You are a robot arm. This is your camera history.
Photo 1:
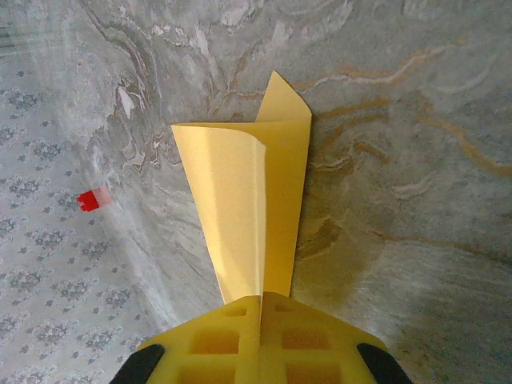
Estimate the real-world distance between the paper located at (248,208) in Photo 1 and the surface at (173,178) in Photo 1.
7.8 cm
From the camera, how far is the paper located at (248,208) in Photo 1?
10.7 cm
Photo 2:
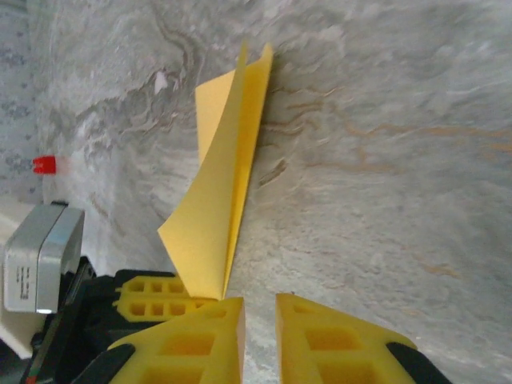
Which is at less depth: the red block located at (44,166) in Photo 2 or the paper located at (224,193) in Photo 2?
The paper
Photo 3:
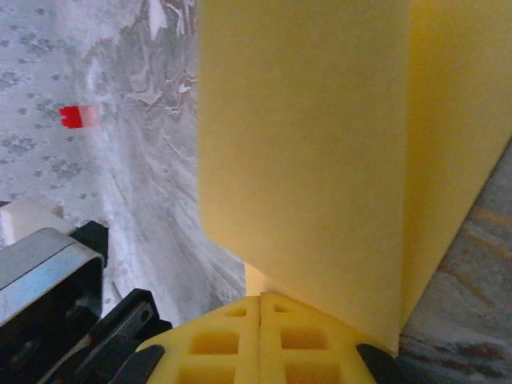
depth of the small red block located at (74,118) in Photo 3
45.4 cm
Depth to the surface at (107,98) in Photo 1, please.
21.4 cm
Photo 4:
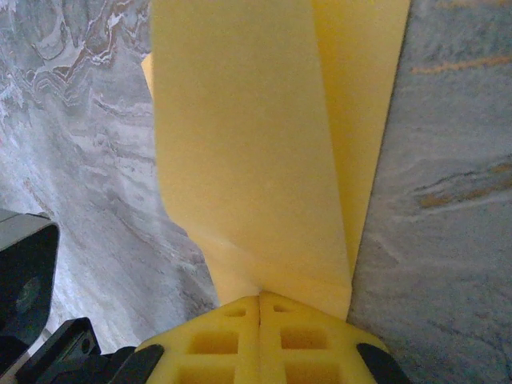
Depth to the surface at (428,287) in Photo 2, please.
11.9 cm
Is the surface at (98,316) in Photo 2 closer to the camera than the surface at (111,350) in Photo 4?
Yes
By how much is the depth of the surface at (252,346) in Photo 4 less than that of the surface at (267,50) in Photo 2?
10.5 cm
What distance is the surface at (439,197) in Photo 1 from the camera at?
5.8 cm
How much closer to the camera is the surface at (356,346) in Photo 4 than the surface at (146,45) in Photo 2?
21.1 cm
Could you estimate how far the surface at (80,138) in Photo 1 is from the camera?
39.1 cm
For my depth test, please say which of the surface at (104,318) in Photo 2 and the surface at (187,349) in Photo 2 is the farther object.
The surface at (104,318) in Photo 2
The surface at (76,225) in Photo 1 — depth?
65.0 cm
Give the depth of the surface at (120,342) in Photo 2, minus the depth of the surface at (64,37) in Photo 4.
-6.7 cm
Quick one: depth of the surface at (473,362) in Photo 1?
6.6 cm
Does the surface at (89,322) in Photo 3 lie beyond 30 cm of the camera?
No
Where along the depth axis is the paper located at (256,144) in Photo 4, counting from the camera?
7.3 cm
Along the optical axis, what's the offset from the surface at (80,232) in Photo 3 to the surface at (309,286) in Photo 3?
-3.9 cm
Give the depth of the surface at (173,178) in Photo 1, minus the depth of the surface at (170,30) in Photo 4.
8.9 cm
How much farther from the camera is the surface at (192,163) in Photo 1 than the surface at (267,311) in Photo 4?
5.4 cm
